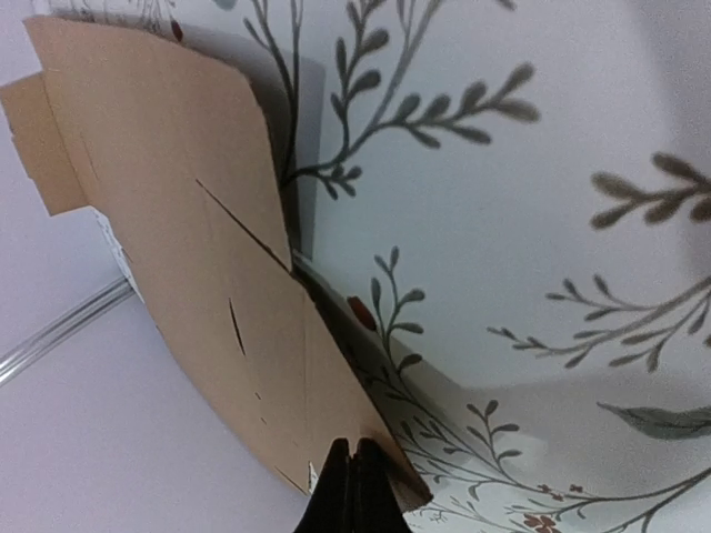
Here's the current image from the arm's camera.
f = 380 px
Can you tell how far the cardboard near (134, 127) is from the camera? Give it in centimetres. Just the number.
14.7
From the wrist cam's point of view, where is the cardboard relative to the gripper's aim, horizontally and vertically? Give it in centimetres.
left: 10.0, then up: 8.0
